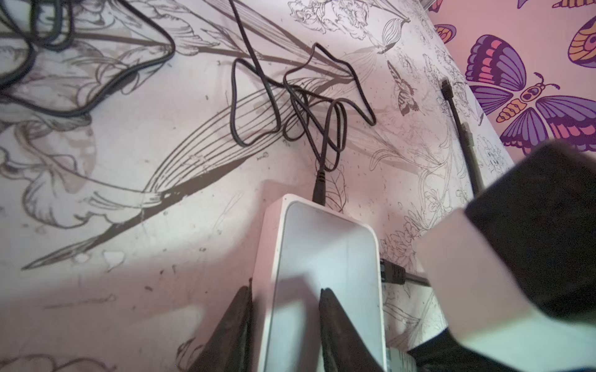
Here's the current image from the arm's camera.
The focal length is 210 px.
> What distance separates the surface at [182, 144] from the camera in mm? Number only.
112
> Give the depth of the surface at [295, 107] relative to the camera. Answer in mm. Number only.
166
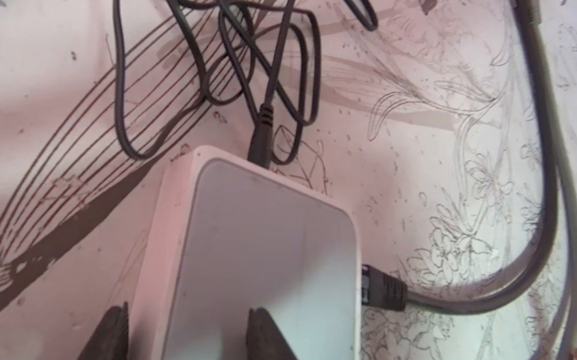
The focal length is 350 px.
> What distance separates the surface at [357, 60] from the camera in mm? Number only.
202
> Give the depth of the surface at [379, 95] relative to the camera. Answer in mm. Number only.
208
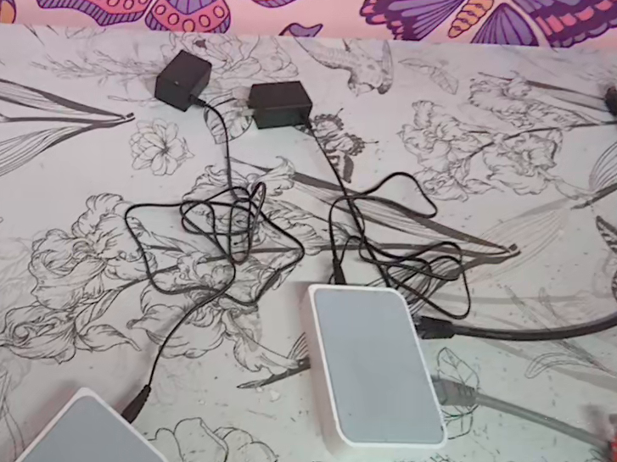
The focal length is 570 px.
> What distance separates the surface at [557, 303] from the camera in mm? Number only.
504
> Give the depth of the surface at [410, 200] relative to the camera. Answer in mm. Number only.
529
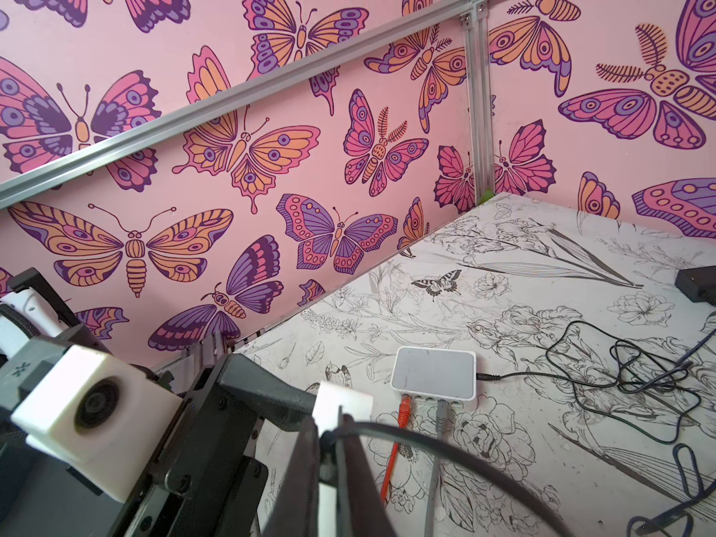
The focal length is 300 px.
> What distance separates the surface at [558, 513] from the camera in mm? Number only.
298
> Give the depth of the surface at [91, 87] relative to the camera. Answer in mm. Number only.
405
